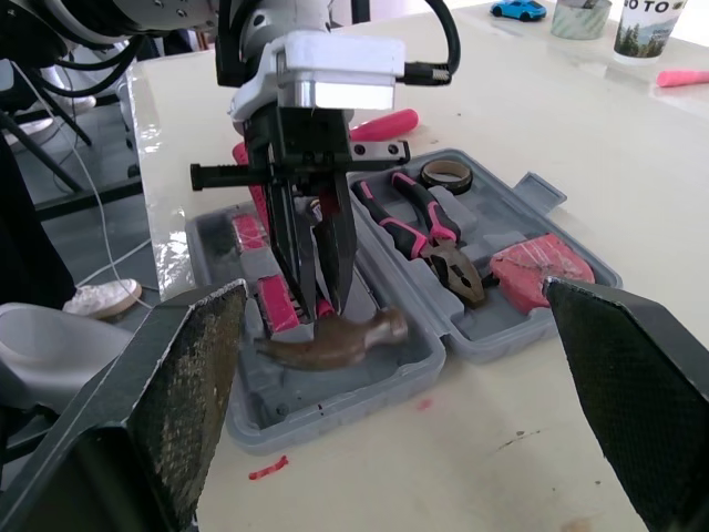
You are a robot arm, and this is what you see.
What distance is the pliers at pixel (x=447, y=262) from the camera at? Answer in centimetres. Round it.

29

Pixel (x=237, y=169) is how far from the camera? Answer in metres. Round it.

0.23

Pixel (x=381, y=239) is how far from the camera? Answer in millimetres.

305

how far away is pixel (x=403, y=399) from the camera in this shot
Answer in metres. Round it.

0.23

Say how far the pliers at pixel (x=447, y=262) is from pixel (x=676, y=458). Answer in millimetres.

229

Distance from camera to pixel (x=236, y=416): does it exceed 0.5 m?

nope

